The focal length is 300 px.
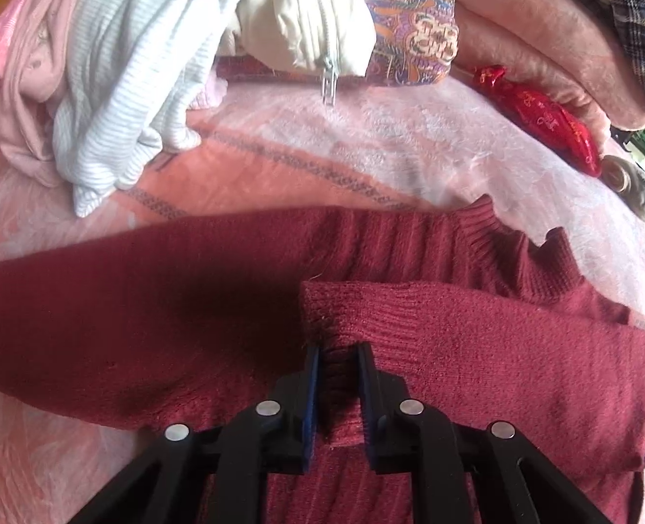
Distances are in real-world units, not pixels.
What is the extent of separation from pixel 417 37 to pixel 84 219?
0.40 metres

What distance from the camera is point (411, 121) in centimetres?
34.8

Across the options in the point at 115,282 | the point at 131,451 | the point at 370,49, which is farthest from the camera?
the point at 370,49

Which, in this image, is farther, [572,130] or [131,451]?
[572,130]

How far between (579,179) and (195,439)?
0.59 meters

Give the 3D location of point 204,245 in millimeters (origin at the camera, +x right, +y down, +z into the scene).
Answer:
(-87, -12, 210)

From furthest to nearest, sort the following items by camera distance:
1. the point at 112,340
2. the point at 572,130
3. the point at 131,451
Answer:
the point at 572,130 → the point at 112,340 → the point at 131,451

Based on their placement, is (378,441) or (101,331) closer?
(378,441)

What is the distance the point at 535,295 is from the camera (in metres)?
0.21

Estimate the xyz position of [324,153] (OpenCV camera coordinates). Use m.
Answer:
(0.001, -0.108, 0.287)

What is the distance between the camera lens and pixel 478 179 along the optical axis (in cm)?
30.4

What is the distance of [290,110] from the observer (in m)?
0.33

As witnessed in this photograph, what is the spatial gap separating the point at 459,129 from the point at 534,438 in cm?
37.6

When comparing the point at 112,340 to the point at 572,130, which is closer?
the point at 112,340

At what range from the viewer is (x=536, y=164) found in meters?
0.35

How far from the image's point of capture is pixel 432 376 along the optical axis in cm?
15.2

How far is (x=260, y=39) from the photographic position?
0.718ft

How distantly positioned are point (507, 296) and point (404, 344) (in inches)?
4.90

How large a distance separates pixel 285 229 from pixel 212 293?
7.0 cm

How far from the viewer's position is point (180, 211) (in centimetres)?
24.1

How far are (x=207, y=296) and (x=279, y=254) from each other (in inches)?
2.27

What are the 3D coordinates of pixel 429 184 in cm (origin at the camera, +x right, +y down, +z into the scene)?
(10.7, -7.9, 28.2)

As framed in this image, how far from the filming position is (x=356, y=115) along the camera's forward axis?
33.5 centimetres
